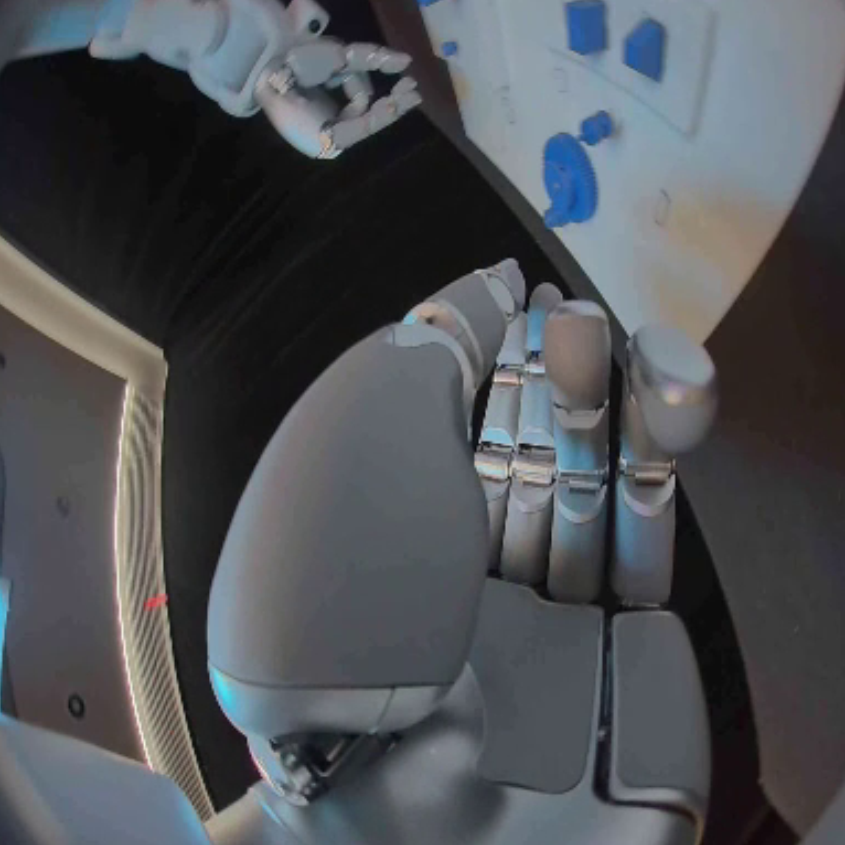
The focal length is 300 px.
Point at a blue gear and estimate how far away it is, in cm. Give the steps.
Pixel: (570, 177)
Endpoints: (570, 135), (570, 221)
Size in pixels = 221 - 135 = 86 px
Real size ≈ 5.7 cm
Depth = focal length × real size / size in pixels = 300 × 5.7 / 86 = 19.9 cm
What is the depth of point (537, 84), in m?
0.179
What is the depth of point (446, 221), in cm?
81.6
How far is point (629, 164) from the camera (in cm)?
14.3
